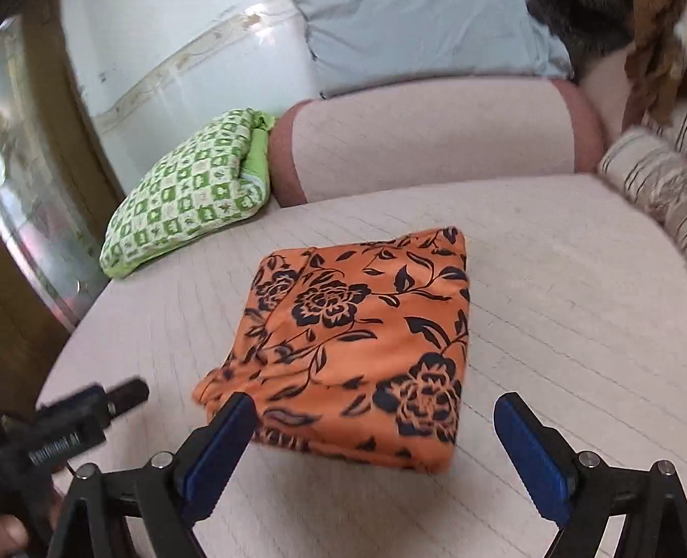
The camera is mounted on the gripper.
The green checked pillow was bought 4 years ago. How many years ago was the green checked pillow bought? The green checked pillow was bought 4 years ago.
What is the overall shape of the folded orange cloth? Roughly rectangular
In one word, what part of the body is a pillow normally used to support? Head
Checking: how far is the pale quilted cushion seen at (594, 328) from my camera right now? approximately 24.4 cm
Is the spot at (360, 447) more distant from the camera than 30 cm? Return a boolean. false
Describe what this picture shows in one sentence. A folded orange cloth with a black floral pattern lies on a pale padded surface between two gripper fingers, with a green checked pillow and other cushions behind it.
Estimate depth: the green checked pillow seen at (189, 191). approximately 62.4 cm
